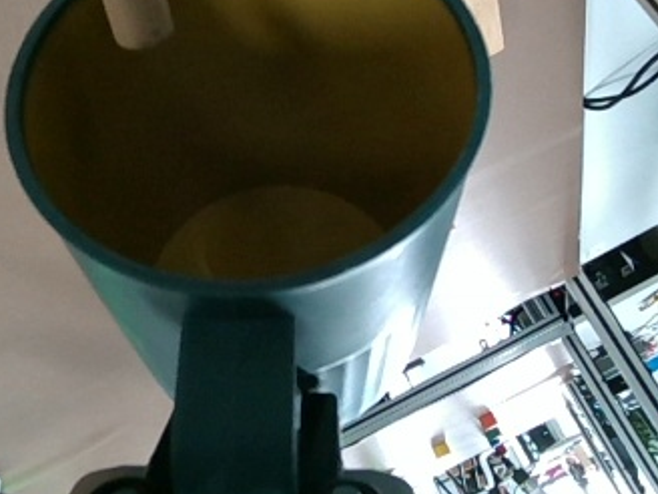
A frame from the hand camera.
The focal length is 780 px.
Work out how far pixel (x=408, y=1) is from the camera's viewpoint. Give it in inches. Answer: approximately 5.7in
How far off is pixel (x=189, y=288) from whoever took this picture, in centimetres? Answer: approximately 11.3cm
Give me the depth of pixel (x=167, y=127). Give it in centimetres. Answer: approximately 17.5cm
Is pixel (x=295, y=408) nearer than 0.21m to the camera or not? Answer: yes
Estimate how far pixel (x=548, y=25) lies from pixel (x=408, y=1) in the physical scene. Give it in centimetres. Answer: approximately 60.4cm
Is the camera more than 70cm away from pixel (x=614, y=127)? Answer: yes
